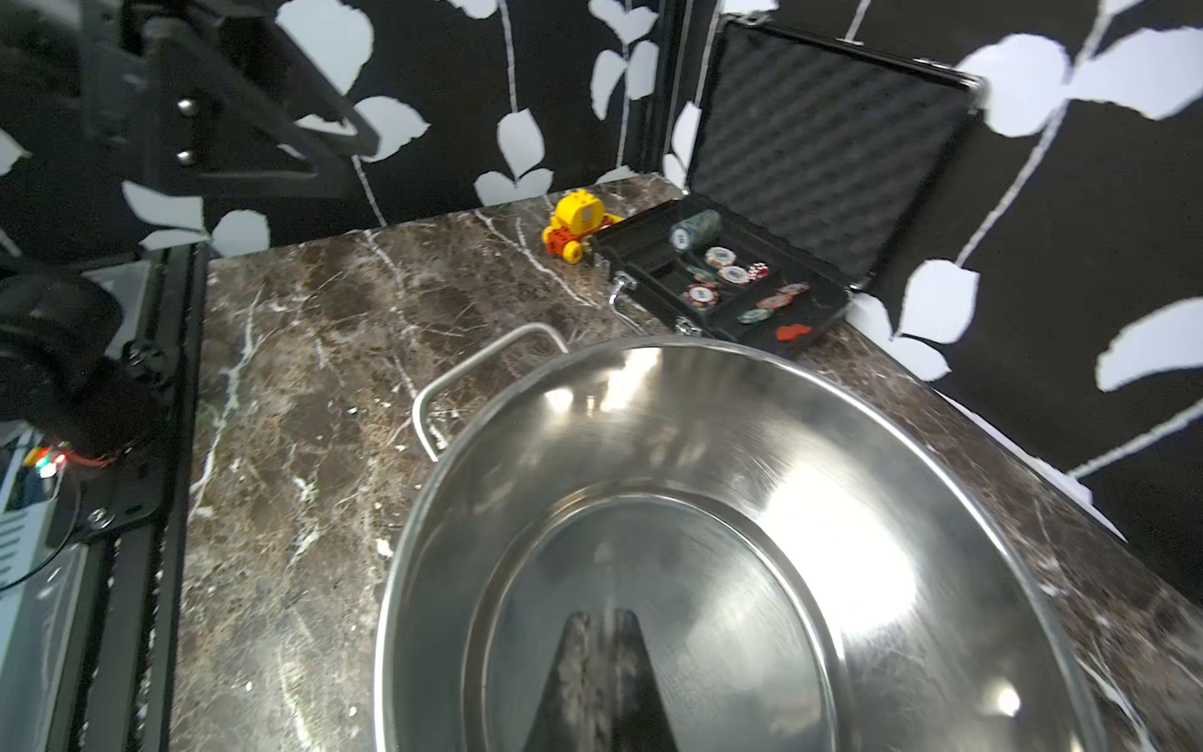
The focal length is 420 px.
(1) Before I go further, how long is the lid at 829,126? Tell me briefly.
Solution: I'd say 11.4 inches.
